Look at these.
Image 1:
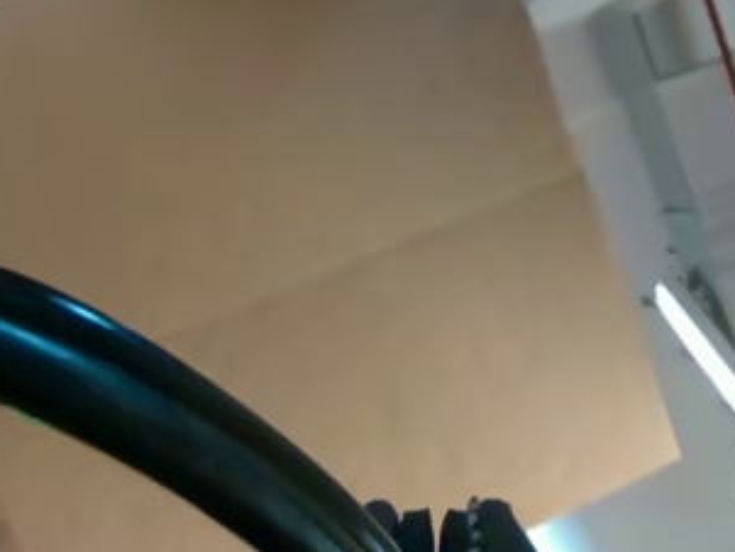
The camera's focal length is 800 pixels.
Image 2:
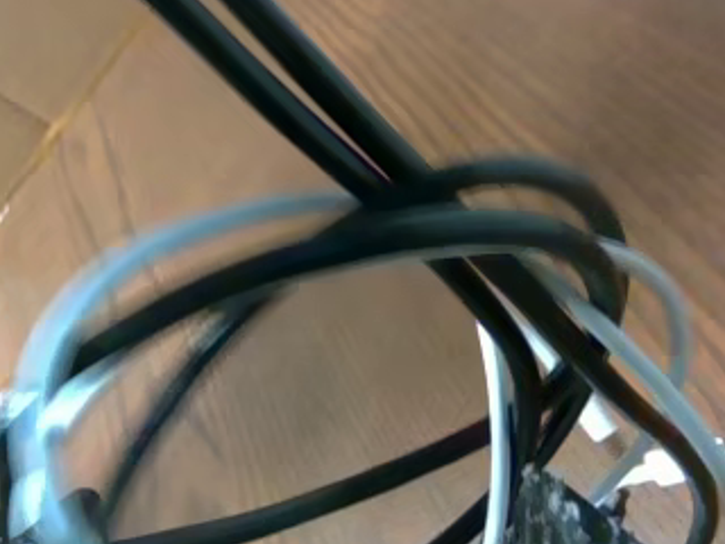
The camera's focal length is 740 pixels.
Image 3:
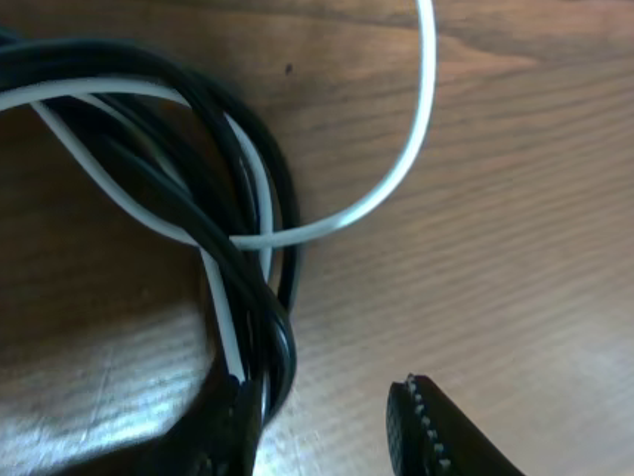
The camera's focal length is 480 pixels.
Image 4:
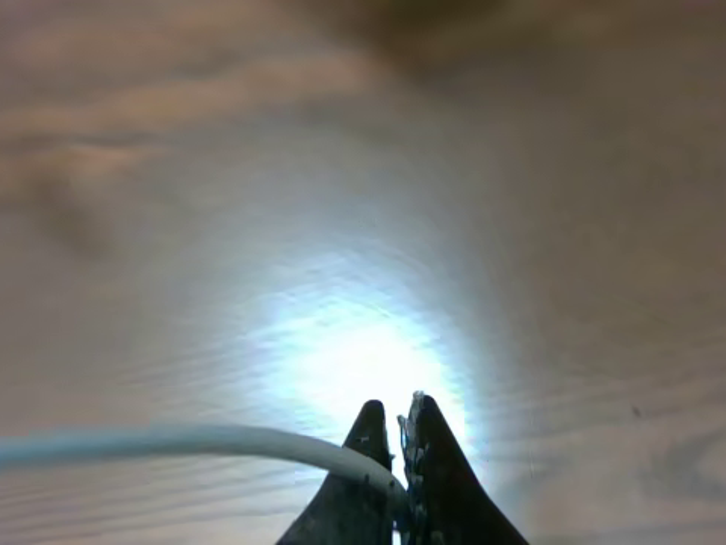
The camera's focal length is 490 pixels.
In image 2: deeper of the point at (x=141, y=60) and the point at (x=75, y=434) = point at (x=141, y=60)
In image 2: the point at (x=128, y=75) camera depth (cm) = 79
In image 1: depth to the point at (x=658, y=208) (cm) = 357
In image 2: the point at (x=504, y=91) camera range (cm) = 41
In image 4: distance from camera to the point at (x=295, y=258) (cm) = 20
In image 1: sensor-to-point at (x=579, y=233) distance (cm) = 97
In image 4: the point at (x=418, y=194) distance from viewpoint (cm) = 19
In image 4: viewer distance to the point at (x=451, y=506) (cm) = 6
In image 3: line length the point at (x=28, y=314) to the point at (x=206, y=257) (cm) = 4
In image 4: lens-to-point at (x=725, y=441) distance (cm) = 21
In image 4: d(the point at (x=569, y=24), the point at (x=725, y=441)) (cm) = 19
